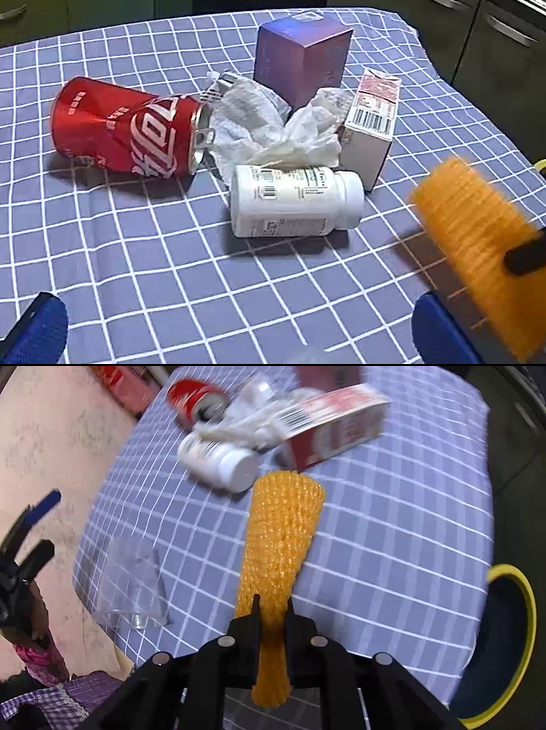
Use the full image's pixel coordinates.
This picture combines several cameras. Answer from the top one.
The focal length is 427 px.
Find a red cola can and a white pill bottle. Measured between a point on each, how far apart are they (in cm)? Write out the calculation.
Red cola can: at (128, 127), depth ≈ 28.5 cm
White pill bottle: at (294, 201), depth ≈ 26.2 cm
Gap across the image ≈ 12.1 cm
Depth gap = 28.5 - 26.2 = 2.3 cm
Straight-line distance = sqrt(gap across the image^2 + depth gap^2) = sqrt(12.1^2 + 2.3^2) = 12.3 cm
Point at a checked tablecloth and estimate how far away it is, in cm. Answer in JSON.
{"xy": [114, 279], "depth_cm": 25.3}
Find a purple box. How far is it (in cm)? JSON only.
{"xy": [302, 58], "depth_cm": 34.9}
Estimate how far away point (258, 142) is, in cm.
34.1
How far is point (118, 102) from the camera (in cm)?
29.9
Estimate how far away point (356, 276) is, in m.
0.27
